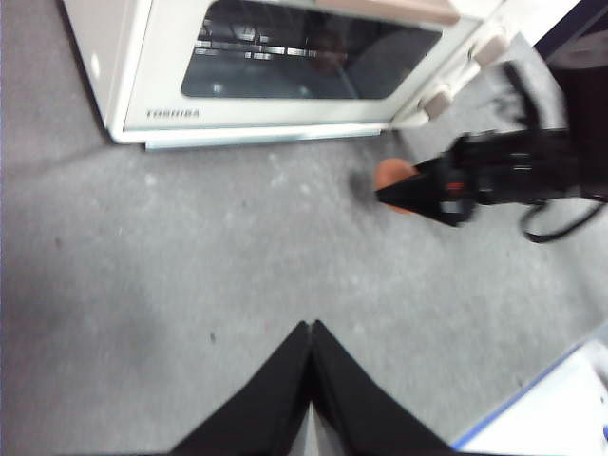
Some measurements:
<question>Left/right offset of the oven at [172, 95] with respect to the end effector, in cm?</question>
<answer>Left 10.0 centimeters.</answer>
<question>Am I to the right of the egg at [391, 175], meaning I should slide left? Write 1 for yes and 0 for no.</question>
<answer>0</answer>
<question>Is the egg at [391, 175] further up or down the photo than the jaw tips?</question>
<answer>Up.</answer>
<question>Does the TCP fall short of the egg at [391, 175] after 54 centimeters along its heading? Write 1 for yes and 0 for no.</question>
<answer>0</answer>
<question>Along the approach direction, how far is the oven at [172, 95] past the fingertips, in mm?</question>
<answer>219 millimeters.</answer>
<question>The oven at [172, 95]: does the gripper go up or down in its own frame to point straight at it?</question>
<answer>Up.</answer>
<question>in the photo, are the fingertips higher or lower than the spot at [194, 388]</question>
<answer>Higher.</answer>
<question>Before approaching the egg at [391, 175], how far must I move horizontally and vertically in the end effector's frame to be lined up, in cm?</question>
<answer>Right 8.3 centimeters and down 3.4 centimeters.</answer>
